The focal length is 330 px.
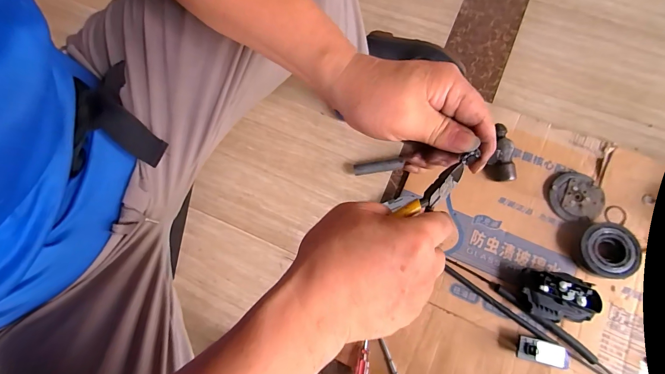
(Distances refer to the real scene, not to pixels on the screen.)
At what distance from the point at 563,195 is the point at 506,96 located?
26.2 cm

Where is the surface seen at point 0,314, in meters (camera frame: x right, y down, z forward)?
(-0.301, 0.116, 0.296)

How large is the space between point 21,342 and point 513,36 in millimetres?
1052

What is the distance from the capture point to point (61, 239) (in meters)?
0.298

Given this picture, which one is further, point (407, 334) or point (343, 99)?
point (407, 334)

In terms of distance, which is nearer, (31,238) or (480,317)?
(31,238)

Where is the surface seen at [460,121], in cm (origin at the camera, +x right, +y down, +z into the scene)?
(9.4, -4.8, 23.9)

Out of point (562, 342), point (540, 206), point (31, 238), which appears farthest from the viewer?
point (540, 206)

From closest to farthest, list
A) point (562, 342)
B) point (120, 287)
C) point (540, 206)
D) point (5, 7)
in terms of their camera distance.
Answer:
1. point (5, 7)
2. point (120, 287)
3. point (562, 342)
4. point (540, 206)

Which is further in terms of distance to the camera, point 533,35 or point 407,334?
point 533,35

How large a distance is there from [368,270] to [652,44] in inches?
40.86

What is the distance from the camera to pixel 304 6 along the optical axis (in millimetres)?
250

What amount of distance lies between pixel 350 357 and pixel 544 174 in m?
0.553

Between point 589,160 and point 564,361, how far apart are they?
0.409m

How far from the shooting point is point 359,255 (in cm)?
19.7

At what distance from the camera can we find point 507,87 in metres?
0.788

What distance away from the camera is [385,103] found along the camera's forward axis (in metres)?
0.230

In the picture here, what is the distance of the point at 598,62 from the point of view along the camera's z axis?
2.537ft

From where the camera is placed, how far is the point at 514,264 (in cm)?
65.4

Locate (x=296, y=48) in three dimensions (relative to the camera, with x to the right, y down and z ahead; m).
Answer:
(-0.028, -0.108, 0.255)

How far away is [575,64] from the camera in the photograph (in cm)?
77.4

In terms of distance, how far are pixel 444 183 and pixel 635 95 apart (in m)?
0.825

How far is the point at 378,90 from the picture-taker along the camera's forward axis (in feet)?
0.761
